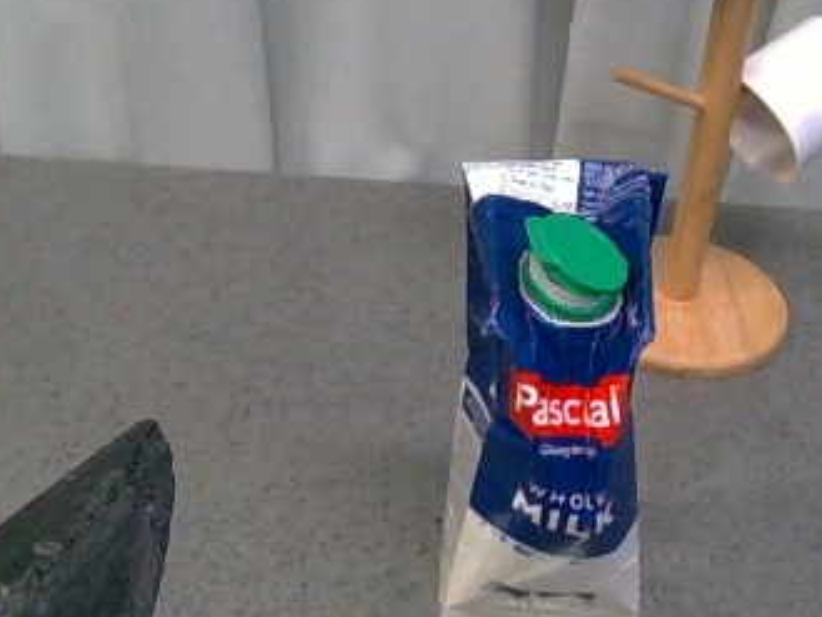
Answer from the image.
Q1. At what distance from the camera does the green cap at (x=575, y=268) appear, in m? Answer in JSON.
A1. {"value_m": 0.289}

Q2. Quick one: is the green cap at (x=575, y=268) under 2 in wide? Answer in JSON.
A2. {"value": true}

